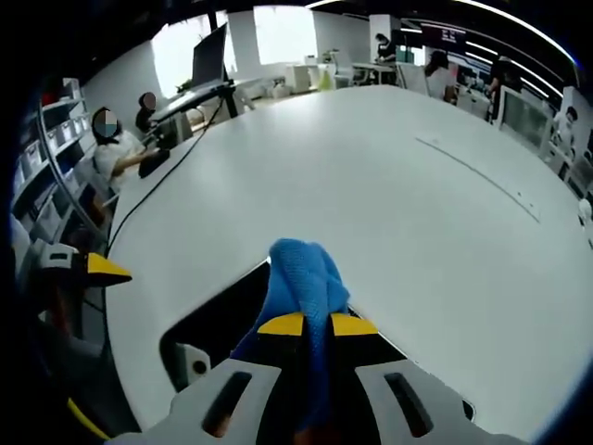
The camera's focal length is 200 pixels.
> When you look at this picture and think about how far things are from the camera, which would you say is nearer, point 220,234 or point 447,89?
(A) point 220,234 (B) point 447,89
(A) point 220,234
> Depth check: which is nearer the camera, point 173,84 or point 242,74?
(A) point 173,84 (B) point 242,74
(A) point 173,84
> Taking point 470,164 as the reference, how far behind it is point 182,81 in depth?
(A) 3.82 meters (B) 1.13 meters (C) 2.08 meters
(C) 2.08 meters
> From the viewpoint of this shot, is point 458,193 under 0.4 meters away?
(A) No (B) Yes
(B) Yes
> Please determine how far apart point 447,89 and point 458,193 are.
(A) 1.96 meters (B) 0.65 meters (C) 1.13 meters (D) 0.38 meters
(A) 1.96 meters
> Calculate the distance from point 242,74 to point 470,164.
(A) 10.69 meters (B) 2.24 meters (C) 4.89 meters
(C) 4.89 meters
